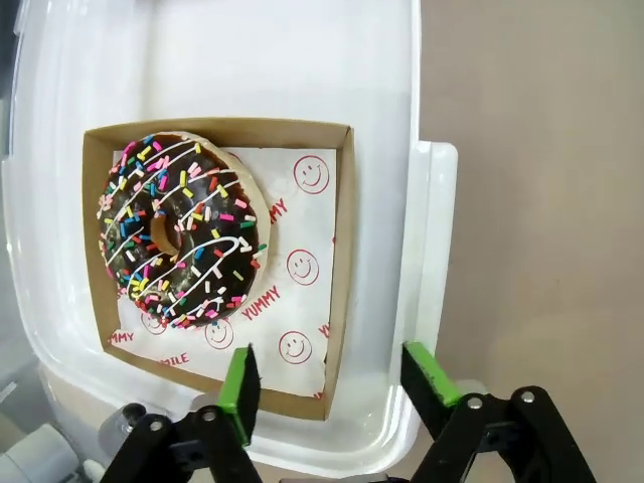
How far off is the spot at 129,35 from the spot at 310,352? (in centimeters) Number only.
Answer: 20.8
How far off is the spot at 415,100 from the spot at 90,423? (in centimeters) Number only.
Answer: 37.2
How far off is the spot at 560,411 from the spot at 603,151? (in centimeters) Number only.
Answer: 14.7
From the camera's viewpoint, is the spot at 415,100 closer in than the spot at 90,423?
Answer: Yep
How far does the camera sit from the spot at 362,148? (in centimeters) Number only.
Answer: 15.1
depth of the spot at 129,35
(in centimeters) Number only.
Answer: 17.0
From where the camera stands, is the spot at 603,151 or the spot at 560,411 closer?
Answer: spot at 603,151
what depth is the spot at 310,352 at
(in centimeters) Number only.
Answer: 17.3
